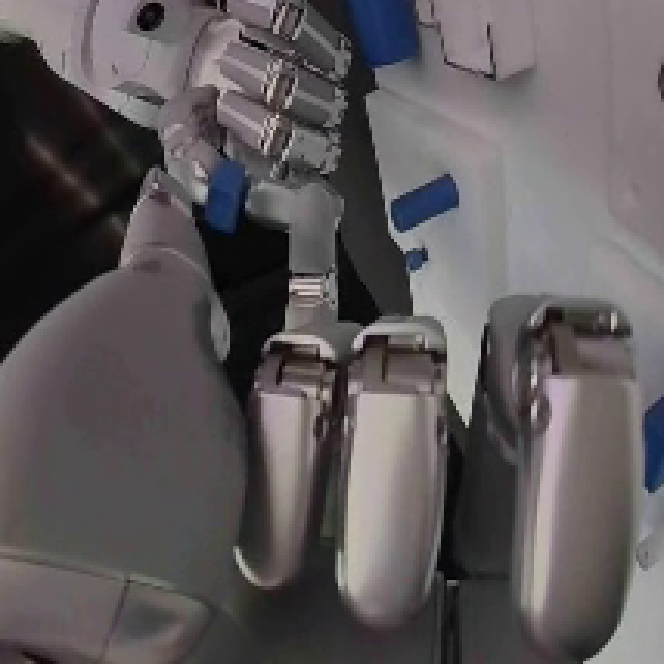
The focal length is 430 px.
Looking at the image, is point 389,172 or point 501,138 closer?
point 501,138

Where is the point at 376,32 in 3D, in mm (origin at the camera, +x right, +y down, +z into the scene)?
(29, -125, 202)

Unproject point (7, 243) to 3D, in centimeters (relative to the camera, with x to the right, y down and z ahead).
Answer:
(-92.5, -19.6, 94.7)

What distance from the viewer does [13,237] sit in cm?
94.9

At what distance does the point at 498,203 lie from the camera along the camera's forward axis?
7.86 inches

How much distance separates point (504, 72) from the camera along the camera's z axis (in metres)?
0.139

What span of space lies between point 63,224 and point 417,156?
43.18 inches

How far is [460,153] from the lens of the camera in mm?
205

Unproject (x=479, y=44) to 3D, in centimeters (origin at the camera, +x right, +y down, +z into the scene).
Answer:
(5.8, -8.1, 13.8)

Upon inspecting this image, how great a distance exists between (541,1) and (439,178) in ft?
0.349

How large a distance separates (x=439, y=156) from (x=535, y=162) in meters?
0.074

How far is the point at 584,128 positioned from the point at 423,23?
0.096 meters

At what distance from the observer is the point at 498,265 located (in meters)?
0.219

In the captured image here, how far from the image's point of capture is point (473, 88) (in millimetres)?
184

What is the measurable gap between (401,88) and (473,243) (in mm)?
98

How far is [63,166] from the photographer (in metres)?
0.892

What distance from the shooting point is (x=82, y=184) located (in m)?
0.936

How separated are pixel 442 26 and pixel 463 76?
0.034 m

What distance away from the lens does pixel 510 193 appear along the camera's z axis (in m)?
0.190
